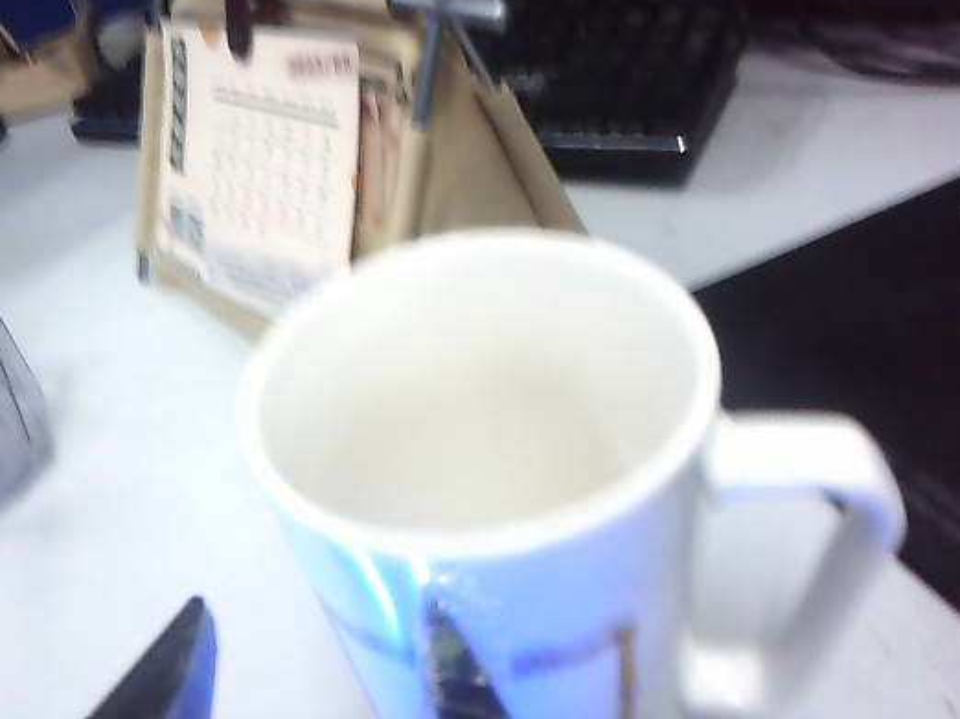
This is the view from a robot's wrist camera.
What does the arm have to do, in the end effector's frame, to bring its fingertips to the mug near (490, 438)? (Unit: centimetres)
3.0 to the right, 5.1 down and 8.3 forward
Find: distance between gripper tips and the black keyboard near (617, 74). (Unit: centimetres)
36.9
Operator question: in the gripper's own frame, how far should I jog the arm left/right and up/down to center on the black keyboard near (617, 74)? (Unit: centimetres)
11.3 to the right and 5.1 down
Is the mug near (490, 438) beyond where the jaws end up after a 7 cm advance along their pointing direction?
Yes
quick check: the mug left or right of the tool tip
right
